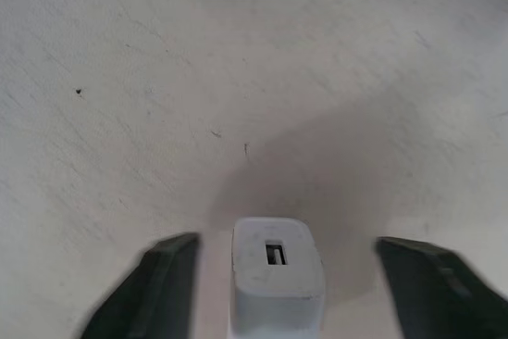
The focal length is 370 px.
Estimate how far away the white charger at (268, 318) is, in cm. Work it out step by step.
Actual size: about 2.2 cm
Edges: (230, 316), (321, 321)
Size in the image = sqrt((321 - 230)^2 + (321 - 316)^2) = 91 px
Depth = focal length * actual size / size in the image = 370 * 2.2 / 91 = 8.9 cm
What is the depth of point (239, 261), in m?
0.093
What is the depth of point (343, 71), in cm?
9.7
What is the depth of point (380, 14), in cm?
9.1
